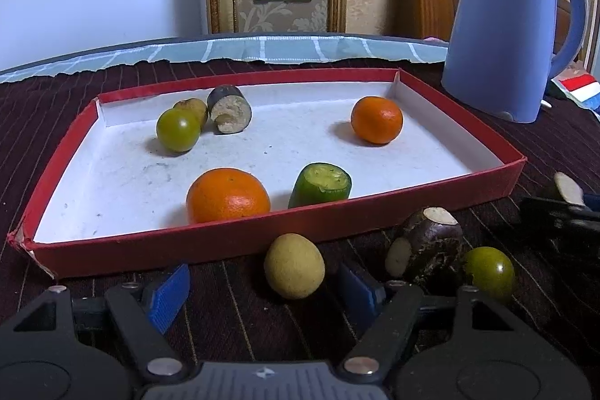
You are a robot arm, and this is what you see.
If pixel size alone were used to judge real size, would that method overestimate or underestimate the small yellow-brown round fruit at <293, 260> relative to the green fruit at <178, 126>? Return JSON. -> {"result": "overestimate"}
Would the NumPy slice img[:, img.shape[1] // 2:] include the part of the red-walled white tray at <106, 205>? Return JSON. -> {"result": "no"}
Of the green fruit at <178, 126> or the small yellow-brown round fruit at <293, 260>, which would a left-moving sweep hit last? Return JSON. -> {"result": "the green fruit"}
If the small yellow-brown round fruit at <293, 260> got shoved away from the green fruit at <178, 126>, would it move to the right from the camera's view? Return JSON. -> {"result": "yes"}
If the only one of the small yellow-brown round fruit at <293, 260> and the green fruit at <178, 126> left unmoved is the one nearest the lens, is the green fruit at <178, 126> left unmoved? Return JSON. -> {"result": "no"}
Scanning sideways across the image, starting from which edge, left or right, would the red-walled white tray at <106, 205> turn up later? Return JSON. -> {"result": "right"}
